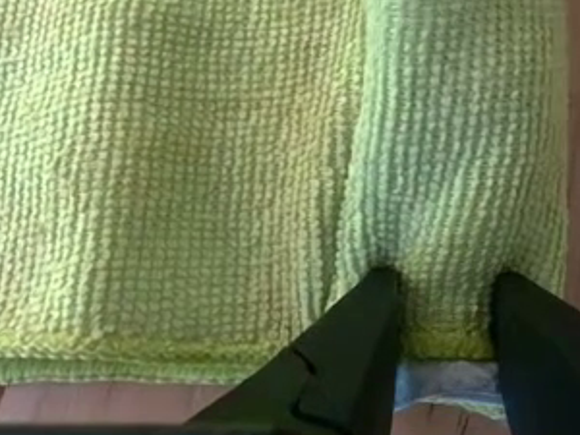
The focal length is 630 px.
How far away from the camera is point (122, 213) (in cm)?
11.1

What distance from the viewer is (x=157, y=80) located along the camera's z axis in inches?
4.48

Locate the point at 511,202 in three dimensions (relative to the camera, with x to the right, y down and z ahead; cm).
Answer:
(3.4, -0.2, 9.3)

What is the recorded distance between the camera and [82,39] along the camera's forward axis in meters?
0.12

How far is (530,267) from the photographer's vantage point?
9.6 centimetres

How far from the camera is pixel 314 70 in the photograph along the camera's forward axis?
11.3 cm

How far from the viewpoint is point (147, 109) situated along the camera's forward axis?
113 millimetres

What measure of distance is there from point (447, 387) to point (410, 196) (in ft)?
0.10

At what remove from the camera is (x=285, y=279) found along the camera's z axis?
10.8cm

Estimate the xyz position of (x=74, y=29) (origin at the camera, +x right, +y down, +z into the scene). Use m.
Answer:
(-0.037, -0.033, 0.117)

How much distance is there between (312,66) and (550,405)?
70mm

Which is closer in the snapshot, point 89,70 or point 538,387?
point 538,387

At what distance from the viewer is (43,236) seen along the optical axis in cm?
11.3

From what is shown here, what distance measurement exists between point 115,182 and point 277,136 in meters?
0.03

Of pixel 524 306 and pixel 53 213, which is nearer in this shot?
pixel 524 306

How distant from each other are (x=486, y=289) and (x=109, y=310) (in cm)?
6.1

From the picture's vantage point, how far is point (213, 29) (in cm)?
11.6

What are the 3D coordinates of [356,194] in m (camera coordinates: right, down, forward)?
(0.011, -0.004, 0.102)

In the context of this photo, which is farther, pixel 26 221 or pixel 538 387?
pixel 26 221

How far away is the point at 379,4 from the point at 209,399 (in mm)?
73
